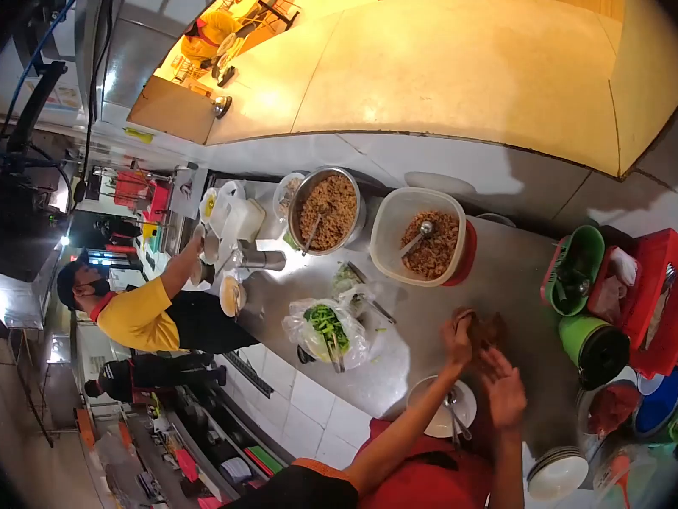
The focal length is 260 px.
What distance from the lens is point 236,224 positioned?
958 millimetres

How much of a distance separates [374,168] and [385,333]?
41.7 cm

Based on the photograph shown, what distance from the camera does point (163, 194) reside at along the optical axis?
6.334 ft

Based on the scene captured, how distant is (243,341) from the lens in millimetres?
2431

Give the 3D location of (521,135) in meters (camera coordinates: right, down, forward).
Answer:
(0.225, -0.149, 0.240)

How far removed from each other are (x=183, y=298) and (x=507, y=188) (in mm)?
2845

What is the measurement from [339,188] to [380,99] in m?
0.334

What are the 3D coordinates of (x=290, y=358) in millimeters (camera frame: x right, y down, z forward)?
(-170, 362, 852)

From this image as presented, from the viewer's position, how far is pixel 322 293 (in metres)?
0.770

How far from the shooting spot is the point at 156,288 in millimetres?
767

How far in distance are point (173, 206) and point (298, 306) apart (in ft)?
4.982

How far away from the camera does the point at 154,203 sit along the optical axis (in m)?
1.894

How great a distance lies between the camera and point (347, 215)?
66.7 cm

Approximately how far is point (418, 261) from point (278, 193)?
51.9cm

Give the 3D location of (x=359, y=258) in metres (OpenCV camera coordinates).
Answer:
(0.056, 0.010, 0.732)

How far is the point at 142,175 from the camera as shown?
177.2cm

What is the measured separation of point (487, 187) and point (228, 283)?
979mm

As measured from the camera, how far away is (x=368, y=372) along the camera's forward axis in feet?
2.172
